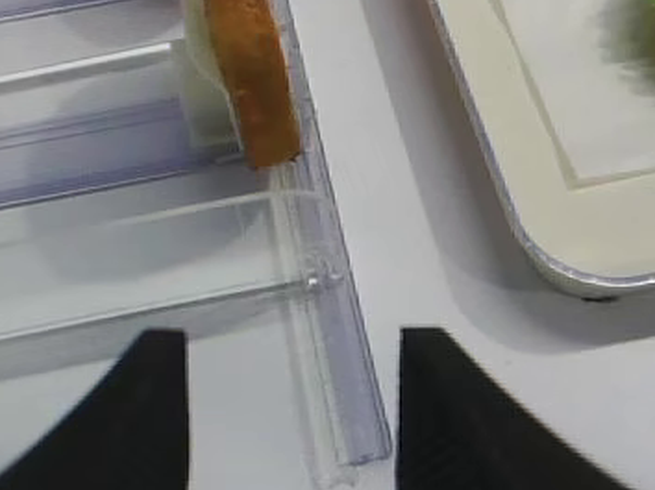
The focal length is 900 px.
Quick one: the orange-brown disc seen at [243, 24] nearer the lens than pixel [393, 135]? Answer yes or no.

Yes.

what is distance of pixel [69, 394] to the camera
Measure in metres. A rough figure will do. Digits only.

0.30

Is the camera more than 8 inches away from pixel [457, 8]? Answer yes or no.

Yes.

